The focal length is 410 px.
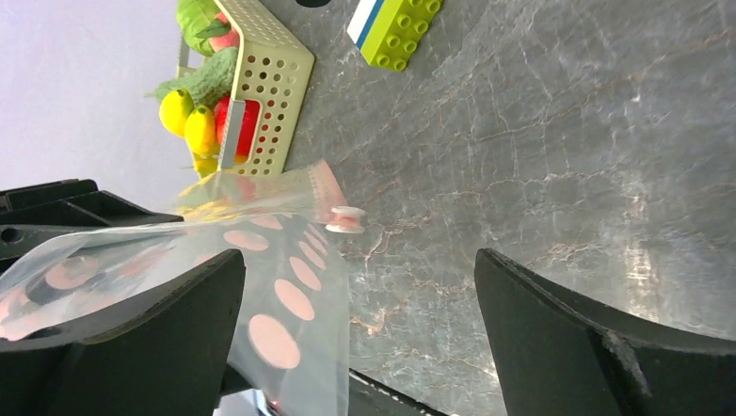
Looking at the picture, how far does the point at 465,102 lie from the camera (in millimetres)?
271

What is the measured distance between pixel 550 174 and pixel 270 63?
0.973ft

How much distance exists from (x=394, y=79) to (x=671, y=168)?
20.6 centimetres

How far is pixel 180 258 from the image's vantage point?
0.624ft

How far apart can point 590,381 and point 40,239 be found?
25.3 cm

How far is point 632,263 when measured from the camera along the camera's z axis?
0.628ft

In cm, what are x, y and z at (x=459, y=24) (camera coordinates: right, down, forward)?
(6.1, -12.3, 27.4)

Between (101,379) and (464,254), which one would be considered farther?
(464,254)

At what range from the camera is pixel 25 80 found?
26.03 inches

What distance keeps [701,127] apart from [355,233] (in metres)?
0.265

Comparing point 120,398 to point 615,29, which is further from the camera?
point 615,29

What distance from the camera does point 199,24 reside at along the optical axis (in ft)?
1.690

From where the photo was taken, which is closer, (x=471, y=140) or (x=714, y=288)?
(x=714, y=288)

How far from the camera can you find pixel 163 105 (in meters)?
0.453

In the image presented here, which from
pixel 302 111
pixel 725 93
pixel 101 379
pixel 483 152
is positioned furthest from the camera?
pixel 302 111

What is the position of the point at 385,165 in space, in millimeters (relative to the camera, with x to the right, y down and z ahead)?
(14, -36, 342)

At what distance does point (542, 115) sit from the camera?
0.227 m

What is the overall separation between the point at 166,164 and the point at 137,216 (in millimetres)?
591

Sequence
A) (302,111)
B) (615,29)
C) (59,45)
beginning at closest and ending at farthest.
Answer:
(615,29)
(302,111)
(59,45)

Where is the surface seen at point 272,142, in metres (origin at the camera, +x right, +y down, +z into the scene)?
(-0.110, -0.075, 0.467)

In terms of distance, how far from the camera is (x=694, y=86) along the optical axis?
0.172m

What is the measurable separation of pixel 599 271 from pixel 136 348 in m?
0.205

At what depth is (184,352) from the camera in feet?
0.323
